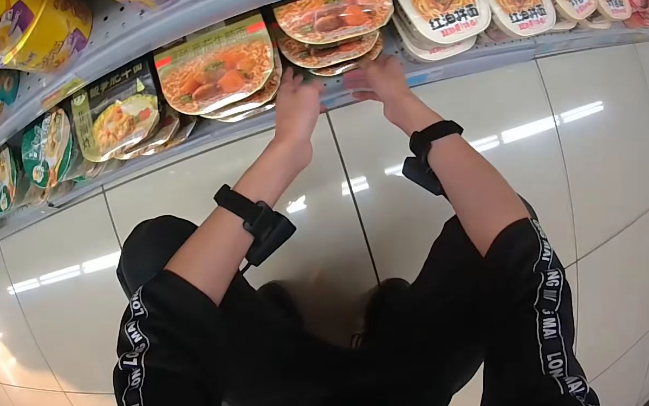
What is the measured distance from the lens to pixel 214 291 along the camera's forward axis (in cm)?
32.6

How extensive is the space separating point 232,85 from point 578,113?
4878 millimetres

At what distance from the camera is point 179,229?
0.384 metres

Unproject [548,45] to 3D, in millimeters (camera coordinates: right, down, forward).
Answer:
(531, -361, 582)

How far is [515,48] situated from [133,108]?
738 millimetres

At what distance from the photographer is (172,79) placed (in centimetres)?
37.2

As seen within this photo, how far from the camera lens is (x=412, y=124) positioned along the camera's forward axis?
408 mm

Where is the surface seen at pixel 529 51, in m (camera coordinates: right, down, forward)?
(0.468, -0.335, 0.588)

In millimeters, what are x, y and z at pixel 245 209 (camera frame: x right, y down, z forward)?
(-82, 7, 340)

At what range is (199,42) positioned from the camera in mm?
368

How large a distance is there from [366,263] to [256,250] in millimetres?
439

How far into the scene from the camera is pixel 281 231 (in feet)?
1.293

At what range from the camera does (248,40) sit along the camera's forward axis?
368 mm

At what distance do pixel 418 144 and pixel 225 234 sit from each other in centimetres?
25.7

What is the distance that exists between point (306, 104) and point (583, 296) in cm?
100.7

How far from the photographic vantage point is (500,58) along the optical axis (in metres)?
0.599

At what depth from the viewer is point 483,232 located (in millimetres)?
343

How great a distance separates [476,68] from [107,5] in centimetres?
68.0
